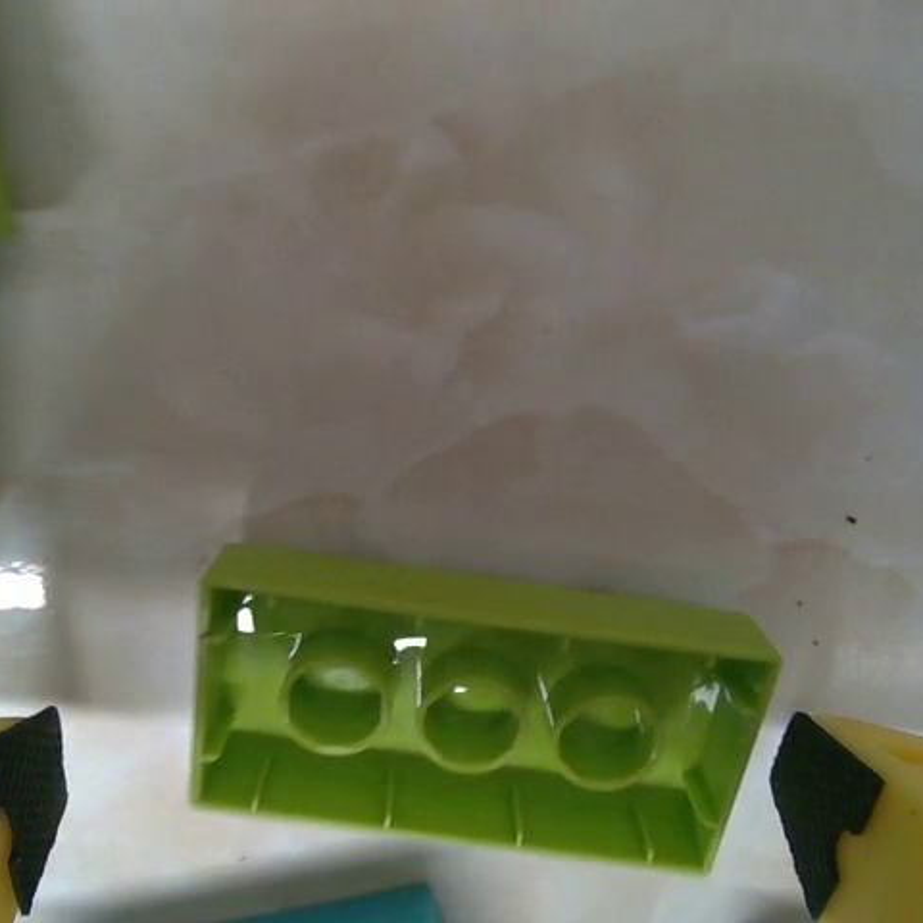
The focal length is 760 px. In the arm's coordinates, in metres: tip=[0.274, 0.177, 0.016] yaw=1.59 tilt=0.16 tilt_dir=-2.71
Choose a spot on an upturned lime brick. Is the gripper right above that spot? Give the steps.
Upturned lime brick: pixel (479, 710)
Spot straight below the gripper: (417, 755)
Gap right in the picture ≈ 0.007 m
Gap up in the picture ≈ 0.005 m
Picture right, in the arm's axes = (cos(yaw), sin(yaw)) = (cos(1.59), sin(1.59)) = (-0.019, 1.000)
Picture up, in the arm's axes = (-sin(yaw), cos(yaw)) = (-1.000, -0.019)
Move = gap right × picture right + gap up × picture up = 0.007 × (-0.019, 1.000) + 0.005 × (-1.000, -0.019) = (-0.005, 0.007) m
Goal = tip + move = (0.274, 0.177) + (-0.005, 0.007) = (0.269, 0.184) m
Distance to move = √((-0.005)² + 0.007²) = 0.009 m
Lined up (within 0.02 m)? 0.009 < 0.02, so yes
